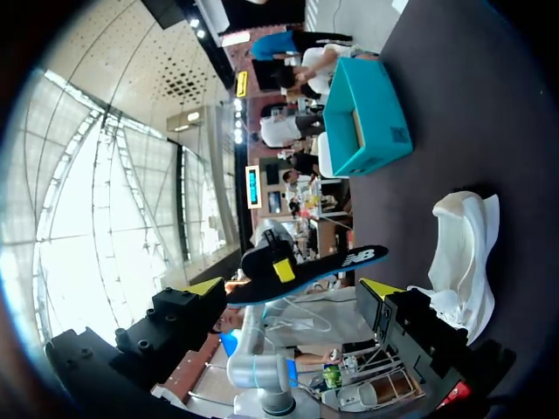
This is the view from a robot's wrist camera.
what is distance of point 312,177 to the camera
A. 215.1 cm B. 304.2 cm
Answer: B
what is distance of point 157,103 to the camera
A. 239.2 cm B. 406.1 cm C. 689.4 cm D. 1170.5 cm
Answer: B
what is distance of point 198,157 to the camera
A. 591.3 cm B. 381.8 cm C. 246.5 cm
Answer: A
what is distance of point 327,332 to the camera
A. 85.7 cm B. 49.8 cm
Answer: A
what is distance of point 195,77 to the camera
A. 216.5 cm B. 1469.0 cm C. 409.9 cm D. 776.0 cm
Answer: C
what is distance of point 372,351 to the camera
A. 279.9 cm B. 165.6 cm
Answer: B
